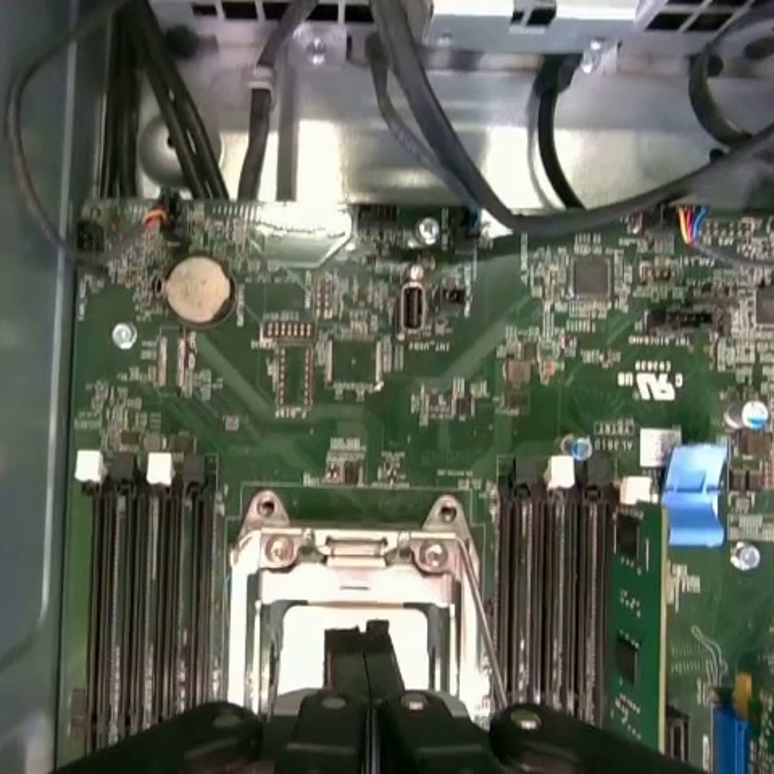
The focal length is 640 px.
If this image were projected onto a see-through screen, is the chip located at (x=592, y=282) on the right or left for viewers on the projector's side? right
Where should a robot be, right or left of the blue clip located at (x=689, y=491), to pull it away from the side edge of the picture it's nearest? left
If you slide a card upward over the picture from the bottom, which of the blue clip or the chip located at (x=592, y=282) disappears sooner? the blue clip
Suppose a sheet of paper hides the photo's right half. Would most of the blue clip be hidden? yes
